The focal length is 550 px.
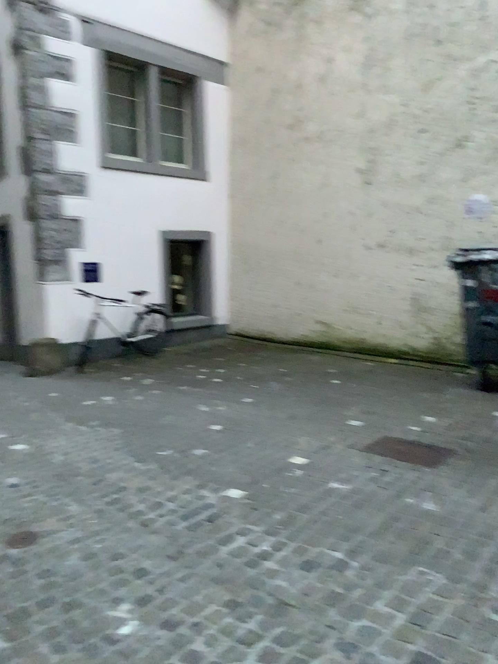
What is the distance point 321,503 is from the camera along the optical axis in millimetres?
3021

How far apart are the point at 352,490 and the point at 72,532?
1.54m

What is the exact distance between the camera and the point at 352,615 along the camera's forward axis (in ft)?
6.97

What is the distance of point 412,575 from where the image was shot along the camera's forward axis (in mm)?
2340

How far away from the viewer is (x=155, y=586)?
2.33 meters

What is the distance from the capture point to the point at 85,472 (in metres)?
3.66

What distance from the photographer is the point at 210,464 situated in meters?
3.68

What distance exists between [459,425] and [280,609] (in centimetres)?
248

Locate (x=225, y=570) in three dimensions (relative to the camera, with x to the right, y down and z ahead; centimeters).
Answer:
(-10, 109, 244)

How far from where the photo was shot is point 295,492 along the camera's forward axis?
10.4ft

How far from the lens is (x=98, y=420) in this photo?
4.83 meters

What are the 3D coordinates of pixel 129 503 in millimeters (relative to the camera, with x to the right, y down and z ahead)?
(-679, 1026, 3152)

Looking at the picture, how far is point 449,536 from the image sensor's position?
2.62m

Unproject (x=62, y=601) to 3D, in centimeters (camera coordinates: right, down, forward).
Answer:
(-76, 113, 223)

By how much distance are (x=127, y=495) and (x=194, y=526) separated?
2.00ft

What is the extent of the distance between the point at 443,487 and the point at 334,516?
27.5 inches
